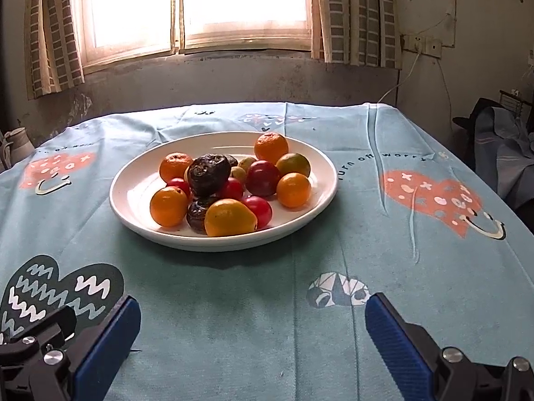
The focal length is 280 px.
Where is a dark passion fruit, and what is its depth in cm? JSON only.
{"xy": [208, 172], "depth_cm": 26.3}
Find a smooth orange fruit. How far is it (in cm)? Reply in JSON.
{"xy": [295, 186], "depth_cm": 27.4}
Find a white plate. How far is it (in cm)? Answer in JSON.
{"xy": [134, 184], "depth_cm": 32.0}
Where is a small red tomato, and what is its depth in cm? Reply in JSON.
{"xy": [259, 207], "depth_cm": 25.1}
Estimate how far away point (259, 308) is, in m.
0.195
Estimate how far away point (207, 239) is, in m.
0.208
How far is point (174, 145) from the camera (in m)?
0.387
